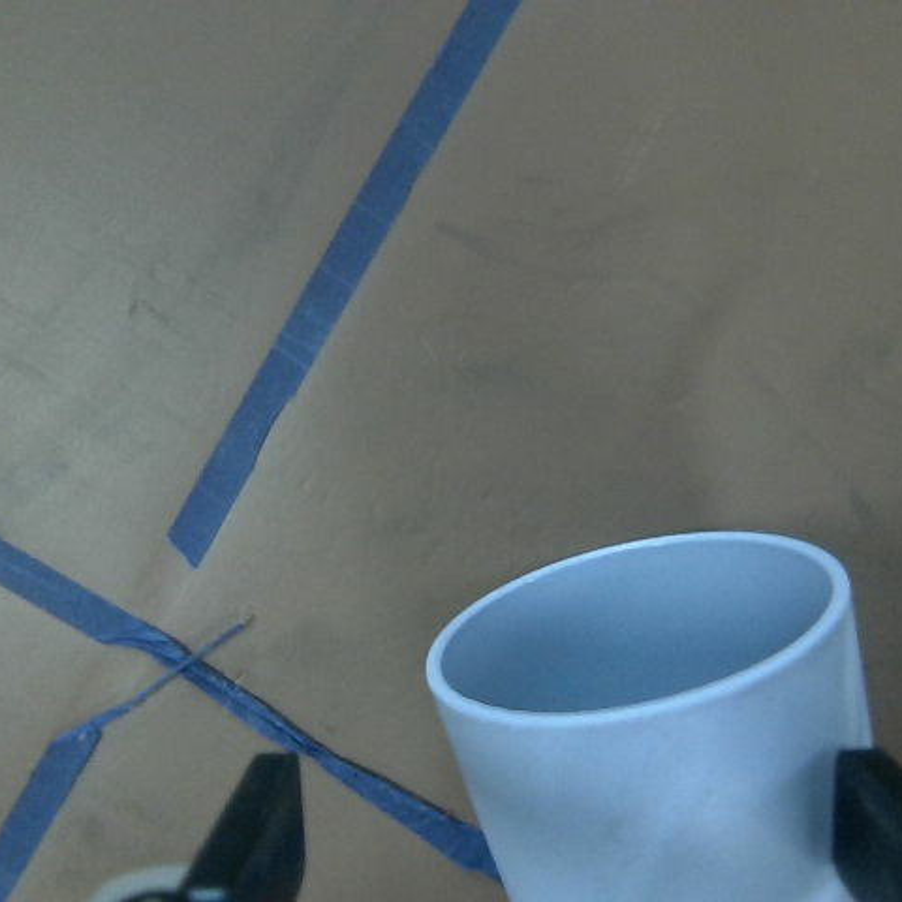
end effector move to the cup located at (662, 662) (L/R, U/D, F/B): right by 25mm; up by 7mm; forward by 38mm
